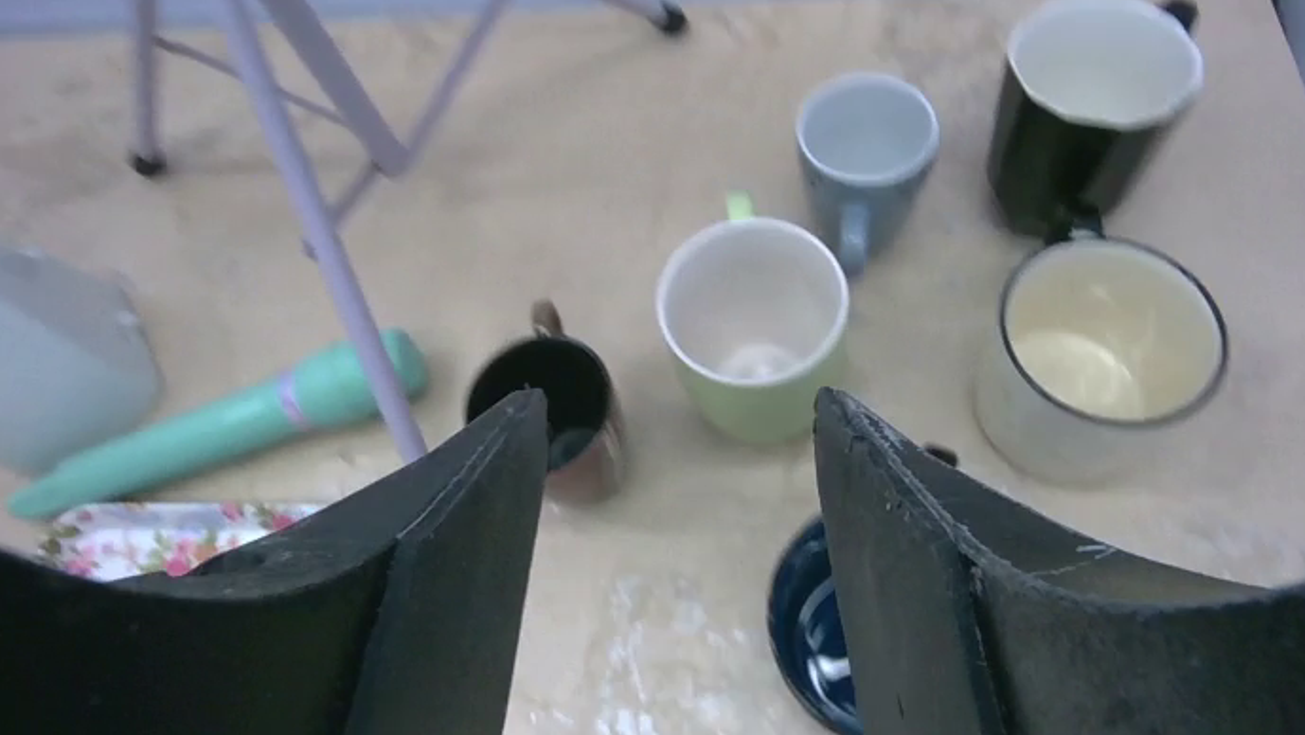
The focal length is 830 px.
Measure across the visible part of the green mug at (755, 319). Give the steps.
True size ≈ 9.0 cm
Edge pixels: (697, 406), (813, 235)
Apparent size = √((813 − 697)² + (406 − 235)²) = 207 px
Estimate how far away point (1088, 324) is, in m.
0.413
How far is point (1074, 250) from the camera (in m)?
0.359
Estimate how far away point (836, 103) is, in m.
0.425
